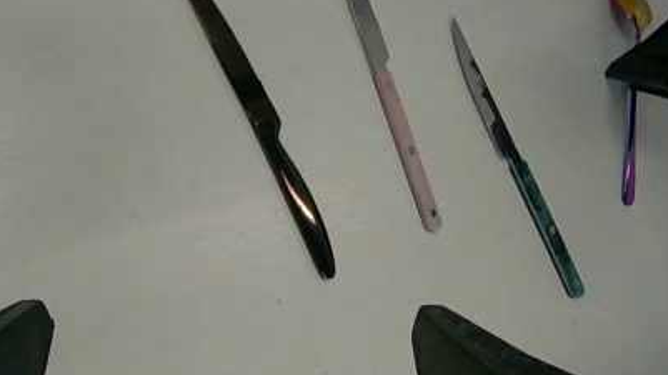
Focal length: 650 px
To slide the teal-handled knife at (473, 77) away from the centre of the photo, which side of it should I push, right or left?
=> left
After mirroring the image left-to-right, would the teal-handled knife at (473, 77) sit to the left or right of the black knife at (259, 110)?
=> left
